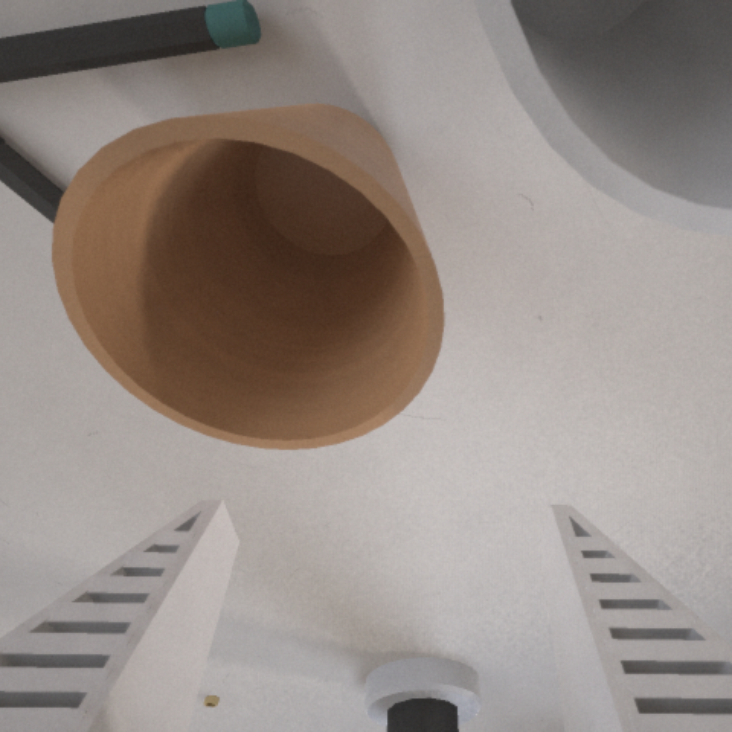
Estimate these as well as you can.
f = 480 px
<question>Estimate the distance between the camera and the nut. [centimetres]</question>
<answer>38.2 centimetres</answer>
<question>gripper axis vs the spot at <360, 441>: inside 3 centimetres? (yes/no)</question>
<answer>no</answer>
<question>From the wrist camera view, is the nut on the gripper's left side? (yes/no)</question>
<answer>yes</answer>
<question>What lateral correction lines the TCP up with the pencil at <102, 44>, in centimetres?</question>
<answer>7.1 centimetres left</answer>
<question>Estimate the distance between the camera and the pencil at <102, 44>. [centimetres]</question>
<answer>12.1 centimetres</answer>
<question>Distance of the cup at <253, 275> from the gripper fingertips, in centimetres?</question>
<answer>7.9 centimetres</answer>
